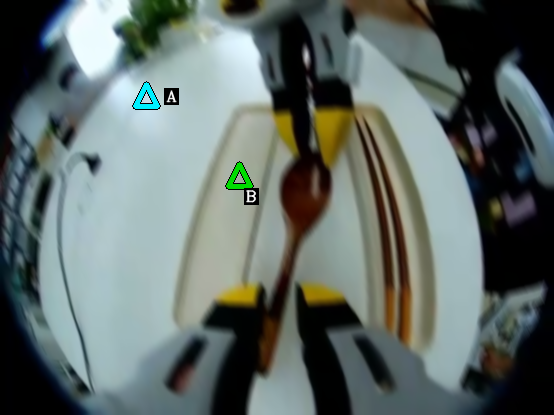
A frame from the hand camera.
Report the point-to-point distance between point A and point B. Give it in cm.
approx. 36.3 cm
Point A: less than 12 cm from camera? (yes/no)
no
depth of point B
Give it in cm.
approx. 15.7 cm
